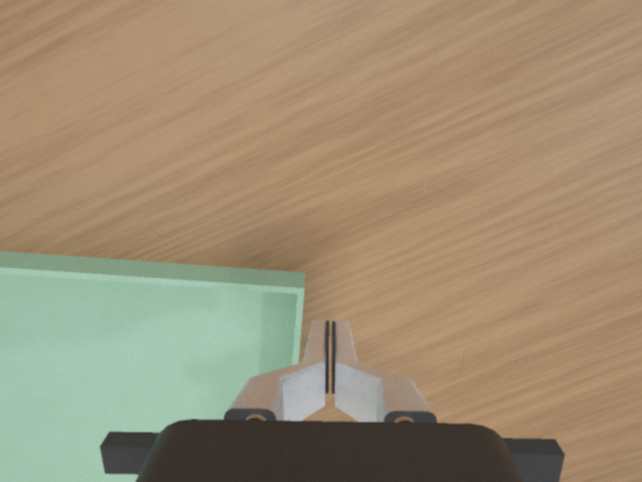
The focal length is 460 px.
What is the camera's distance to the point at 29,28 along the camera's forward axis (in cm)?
17.5

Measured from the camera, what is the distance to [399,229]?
0.203m

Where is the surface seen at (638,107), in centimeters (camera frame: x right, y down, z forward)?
(13.1, -5.5, 18.9)

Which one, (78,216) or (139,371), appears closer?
(78,216)

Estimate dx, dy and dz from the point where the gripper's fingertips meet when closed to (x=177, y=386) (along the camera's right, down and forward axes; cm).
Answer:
(-7.3, 3.5, 6.3)

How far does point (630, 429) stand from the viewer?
240 millimetres

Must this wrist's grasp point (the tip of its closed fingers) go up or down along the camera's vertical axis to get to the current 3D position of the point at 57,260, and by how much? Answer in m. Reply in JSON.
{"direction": "up", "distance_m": 0.027}

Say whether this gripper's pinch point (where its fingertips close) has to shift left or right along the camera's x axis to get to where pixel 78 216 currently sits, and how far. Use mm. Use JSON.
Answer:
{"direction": "left", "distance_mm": 108}

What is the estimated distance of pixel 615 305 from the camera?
0.218m

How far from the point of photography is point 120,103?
0.184 m

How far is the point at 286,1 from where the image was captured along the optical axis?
174mm

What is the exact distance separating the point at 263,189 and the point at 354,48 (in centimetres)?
6.7

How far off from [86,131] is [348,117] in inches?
4.22

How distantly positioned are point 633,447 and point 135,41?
310 mm

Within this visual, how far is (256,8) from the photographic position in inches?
6.87

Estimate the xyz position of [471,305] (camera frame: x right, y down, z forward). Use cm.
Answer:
(7.1, 3.1, 21.6)

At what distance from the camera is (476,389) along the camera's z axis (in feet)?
0.756

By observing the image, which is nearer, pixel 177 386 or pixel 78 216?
pixel 78 216

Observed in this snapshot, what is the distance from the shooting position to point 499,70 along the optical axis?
0.602ft

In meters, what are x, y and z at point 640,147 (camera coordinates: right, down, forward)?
(0.136, -0.040, 0.194)

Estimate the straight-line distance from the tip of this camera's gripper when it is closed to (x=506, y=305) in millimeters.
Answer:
102

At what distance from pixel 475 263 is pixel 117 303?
0.539ft

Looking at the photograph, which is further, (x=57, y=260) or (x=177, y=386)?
(x=177, y=386)

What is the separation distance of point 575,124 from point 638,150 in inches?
1.22

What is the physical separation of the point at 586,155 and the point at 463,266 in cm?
6.9
